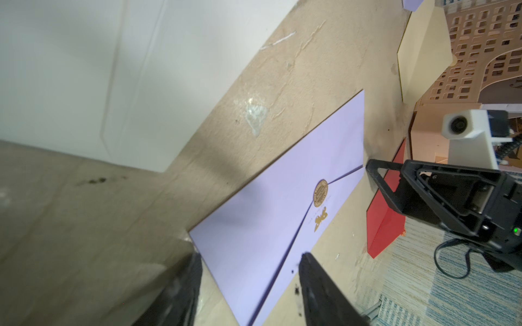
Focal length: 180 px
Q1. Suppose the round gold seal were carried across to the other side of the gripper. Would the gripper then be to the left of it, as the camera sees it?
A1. no

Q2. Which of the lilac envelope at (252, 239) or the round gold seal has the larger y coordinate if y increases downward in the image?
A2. the lilac envelope

